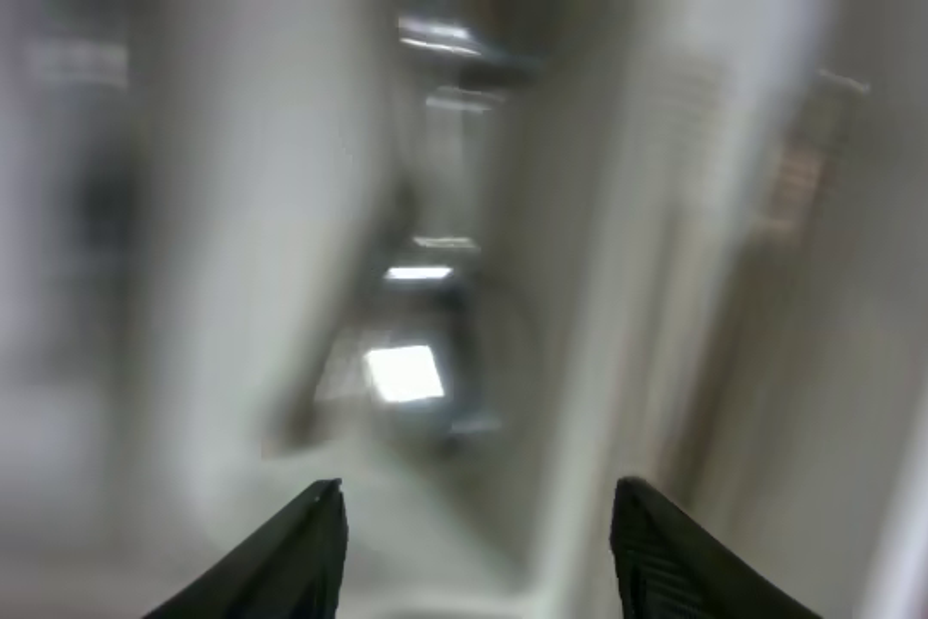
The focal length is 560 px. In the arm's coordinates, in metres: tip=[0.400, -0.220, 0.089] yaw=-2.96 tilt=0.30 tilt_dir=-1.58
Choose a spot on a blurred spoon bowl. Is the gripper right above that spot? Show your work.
Blurred spoon bowl: at (404, 372)
Going straight down, the gripper lands at: (465, 369)
Error right in the picture ≈ -0.019 m
Error up in the picture ≈ -0.001 m
Picture right, in the arm's axes = (cos(yaw), sin(yaw)) = (cos(-2.96), sin(-2.96)) = (-0.984, -0.181)
Picture up, in the arm's axes = (-sin(yaw), cos(yaw)) = (0.181, -0.984)
Move = error right × picture right + error up × picture up = -0.019 × (-0.984, -0.181) + (-0.001) × (0.181, -0.984) = (0.019, 0.004) m
Goal = tip + move = (0.400, -0.220) + (0.019, 0.004) = (0.419, -0.216) m
Length of the move = √(0.019² + 0.004²) = 0.019 m
Lined up (within 0.02 m)? 0.019 < 0.02, so yes
